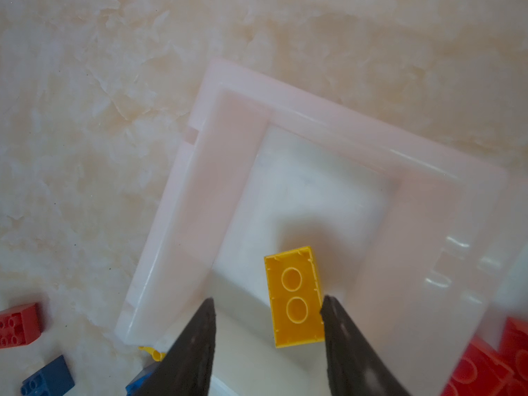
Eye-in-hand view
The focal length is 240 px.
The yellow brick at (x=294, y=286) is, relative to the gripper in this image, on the right.
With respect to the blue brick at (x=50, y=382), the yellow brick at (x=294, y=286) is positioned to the right in the frame.
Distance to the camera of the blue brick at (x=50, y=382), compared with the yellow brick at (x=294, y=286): farther.
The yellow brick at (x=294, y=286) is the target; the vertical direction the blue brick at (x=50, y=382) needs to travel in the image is up.
